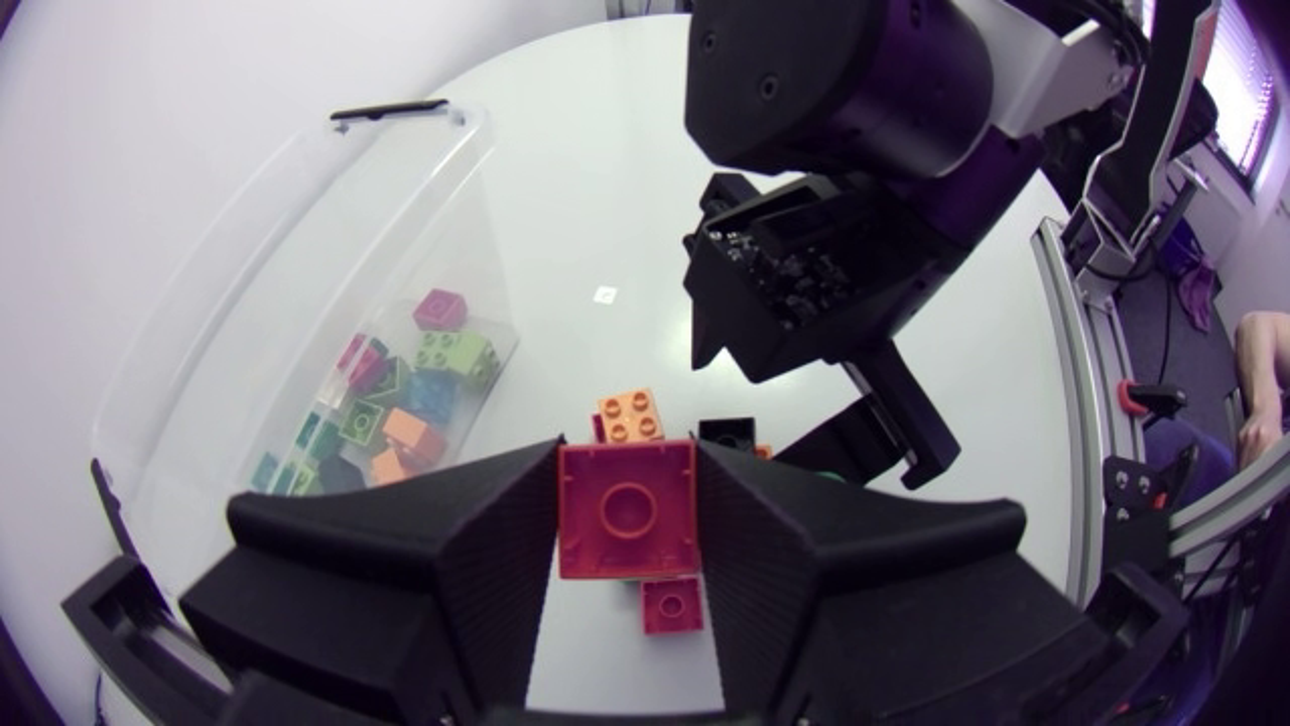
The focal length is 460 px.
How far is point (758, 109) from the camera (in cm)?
7.6
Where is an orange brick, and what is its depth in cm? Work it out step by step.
Location: (629, 414)
Edge pixels: (604, 423), (655, 412)
Span in the image = √((655 - 604)² + (423 - 412)²) = 52 px
Actual span ≈ 2.9 cm
Depth = focal length · actual span / span in the image = 460 · 2.9 / 52 = 25.7 cm
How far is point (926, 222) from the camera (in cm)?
11.3
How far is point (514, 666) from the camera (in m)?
0.061
